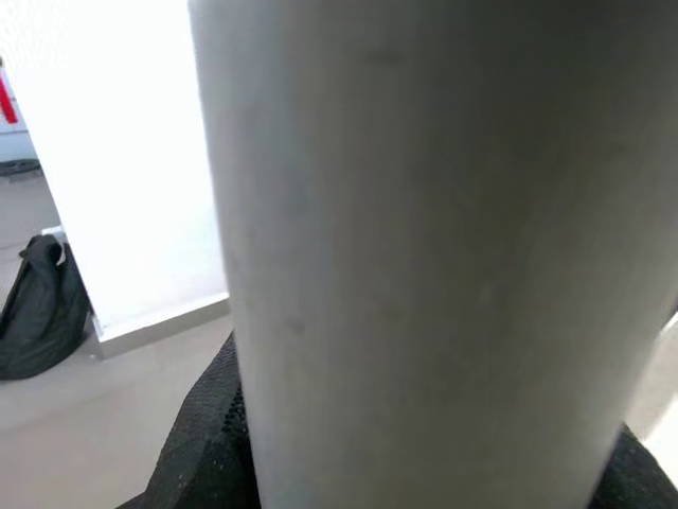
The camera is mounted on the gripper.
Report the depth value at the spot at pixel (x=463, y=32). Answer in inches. 1.5 inches
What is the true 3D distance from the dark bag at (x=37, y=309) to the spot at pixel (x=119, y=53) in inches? 24.3 inches
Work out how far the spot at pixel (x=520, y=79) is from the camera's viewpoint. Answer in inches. 1.6 inches
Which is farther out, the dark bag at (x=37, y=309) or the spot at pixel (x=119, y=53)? The dark bag at (x=37, y=309)
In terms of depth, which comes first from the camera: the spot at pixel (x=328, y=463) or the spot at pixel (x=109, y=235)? The spot at pixel (x=328, y=463)
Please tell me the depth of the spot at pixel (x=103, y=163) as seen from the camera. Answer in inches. 36.0 inches
